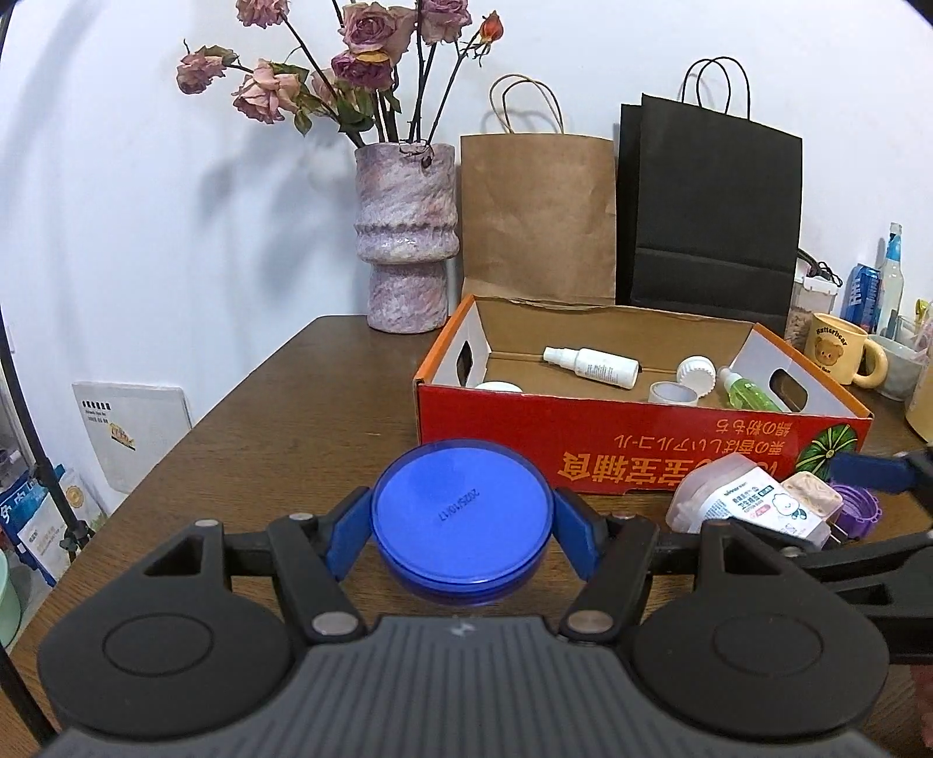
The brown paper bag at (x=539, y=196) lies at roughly 50.9 centimetres from the camera.
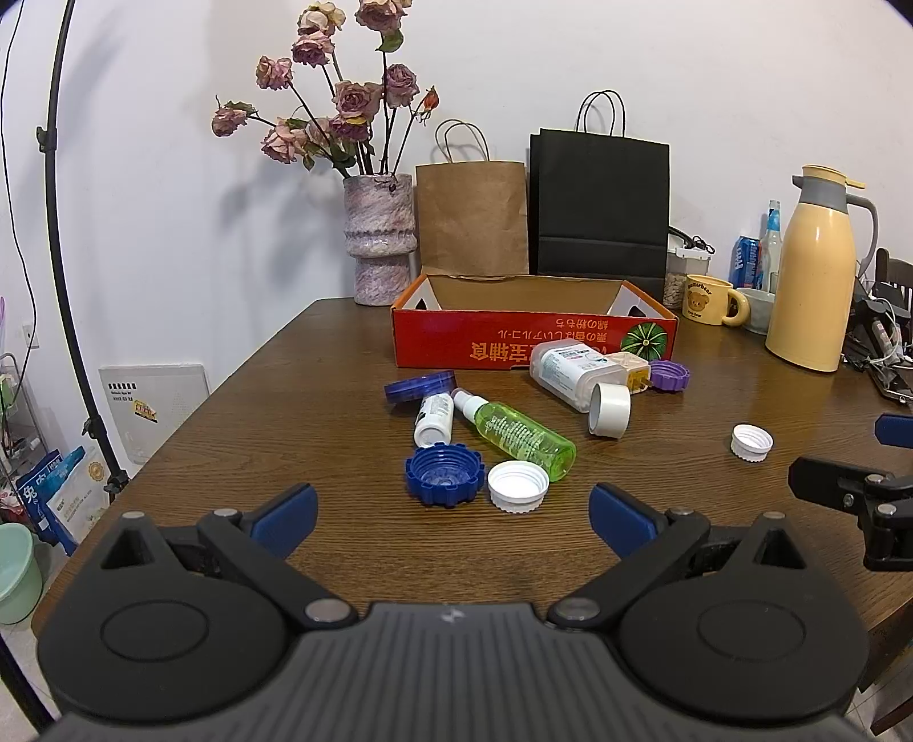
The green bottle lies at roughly 31.4 centimetres from the camera.
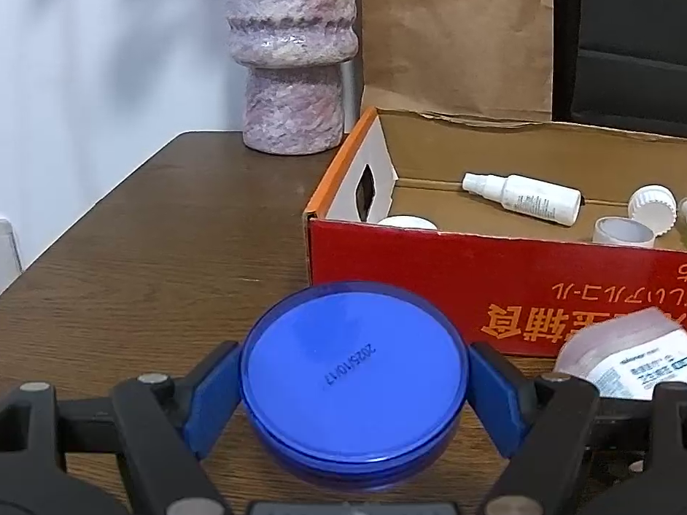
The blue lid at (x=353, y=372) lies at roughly 14.2 centimetres from the camera.
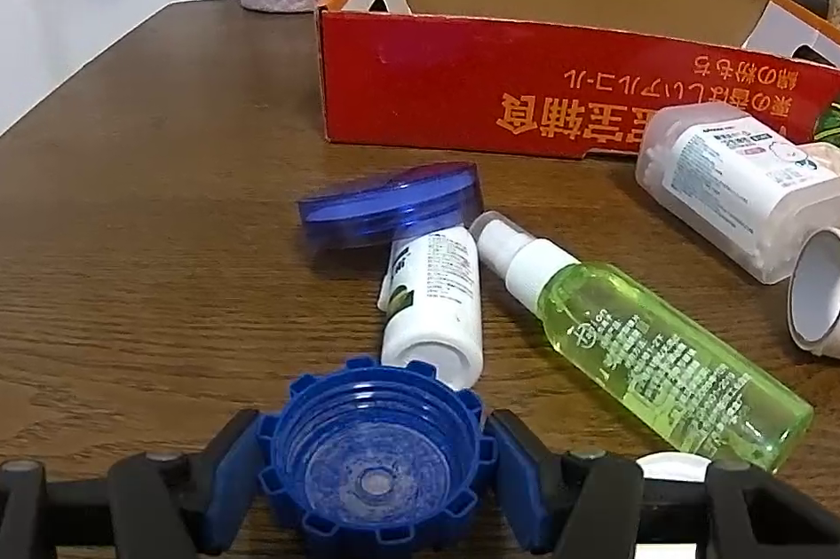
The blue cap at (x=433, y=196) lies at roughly 22.1 centimetres from the camera.
